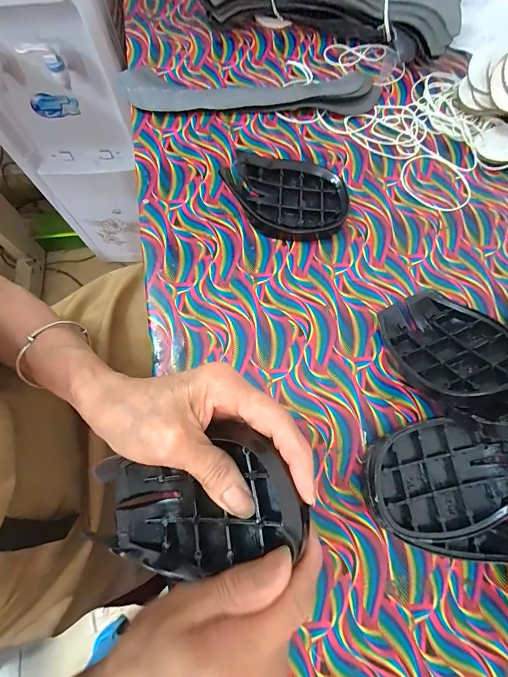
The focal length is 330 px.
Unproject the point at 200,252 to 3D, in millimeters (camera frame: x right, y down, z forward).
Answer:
(-57, -90, 352)

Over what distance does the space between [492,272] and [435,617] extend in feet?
1.057

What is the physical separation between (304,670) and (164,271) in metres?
0.358

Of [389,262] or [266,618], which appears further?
[389,262]

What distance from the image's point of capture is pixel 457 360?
0.929ft

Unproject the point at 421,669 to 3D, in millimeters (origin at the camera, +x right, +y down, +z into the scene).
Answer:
(126, 249, 250)

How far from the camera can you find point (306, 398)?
30.8cm

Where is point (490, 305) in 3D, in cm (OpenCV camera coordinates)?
(24.0, -3.3, 33.9)

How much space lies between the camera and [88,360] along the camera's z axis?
0.744ft

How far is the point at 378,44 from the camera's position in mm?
447

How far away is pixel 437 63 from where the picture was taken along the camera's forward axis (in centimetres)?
44.3

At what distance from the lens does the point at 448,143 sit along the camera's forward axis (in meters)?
0.405

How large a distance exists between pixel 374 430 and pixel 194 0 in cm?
58.0

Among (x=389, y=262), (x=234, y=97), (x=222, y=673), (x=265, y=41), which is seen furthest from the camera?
(x=265, y=41)

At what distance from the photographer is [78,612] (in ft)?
1.225

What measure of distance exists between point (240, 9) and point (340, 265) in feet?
1.245

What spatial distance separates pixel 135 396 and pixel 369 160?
0.373m

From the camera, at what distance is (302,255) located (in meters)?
0.351

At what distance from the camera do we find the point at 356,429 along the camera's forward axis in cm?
30.1

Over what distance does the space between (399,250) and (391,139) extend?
154 millimetres

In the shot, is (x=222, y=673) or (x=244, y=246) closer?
(x=222, y=673)

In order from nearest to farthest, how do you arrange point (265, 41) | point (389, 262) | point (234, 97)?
point (389, 262) → point (234, 97) → point (265, 41)

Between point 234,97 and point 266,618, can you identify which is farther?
point 234,97
